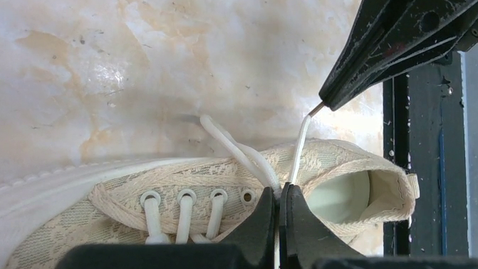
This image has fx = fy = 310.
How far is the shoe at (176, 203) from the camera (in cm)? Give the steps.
Physical size ≈ 17.6 cm
Edges: (21, 242), (374, 154)
Apparent size = sqrt((374 - 21)^2 + (242 - 154)^2) = 364 px
Distance from the camera = focal length * physical size / apparent size = 310 * 17.6 / 364 = 15.0 cm
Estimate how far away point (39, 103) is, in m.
0.16
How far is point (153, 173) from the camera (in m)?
0.14
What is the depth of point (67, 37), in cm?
16.6
